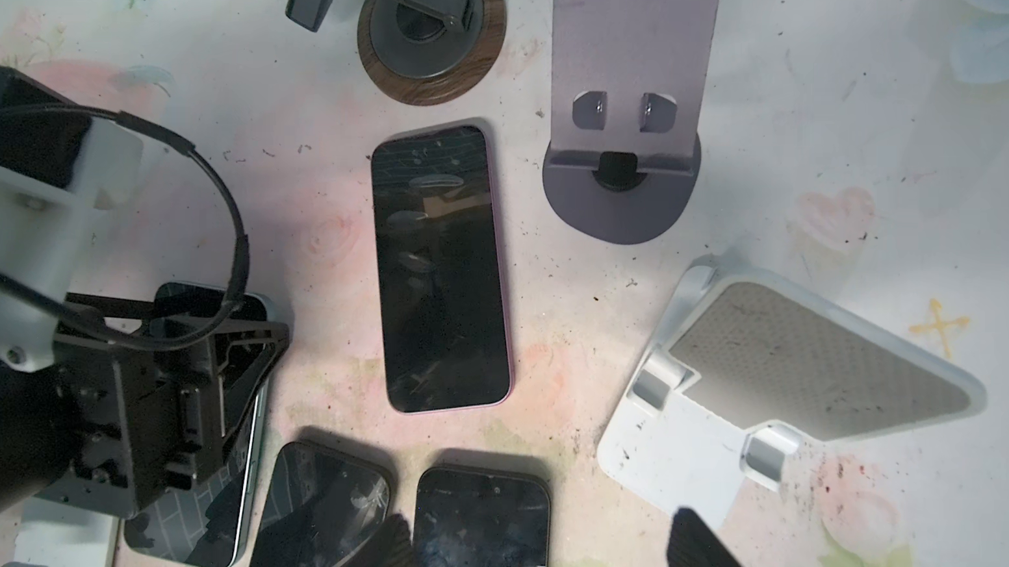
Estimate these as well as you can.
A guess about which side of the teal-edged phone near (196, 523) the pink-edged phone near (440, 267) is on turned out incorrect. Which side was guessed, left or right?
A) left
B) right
A) left
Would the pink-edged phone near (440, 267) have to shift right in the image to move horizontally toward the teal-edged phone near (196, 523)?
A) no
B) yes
A) no
